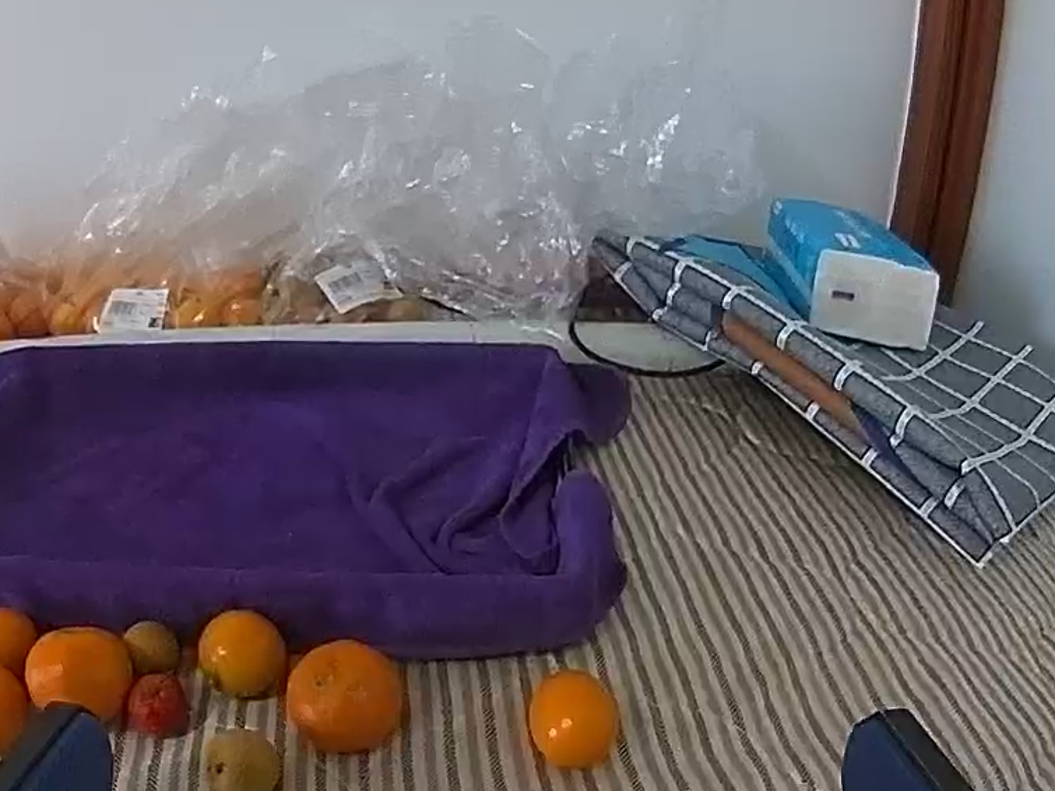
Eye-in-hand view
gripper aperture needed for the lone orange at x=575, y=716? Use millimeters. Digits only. 33
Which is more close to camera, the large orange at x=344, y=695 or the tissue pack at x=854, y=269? large orange
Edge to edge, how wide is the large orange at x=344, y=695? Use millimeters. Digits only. 44
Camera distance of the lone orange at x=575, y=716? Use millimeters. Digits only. 290
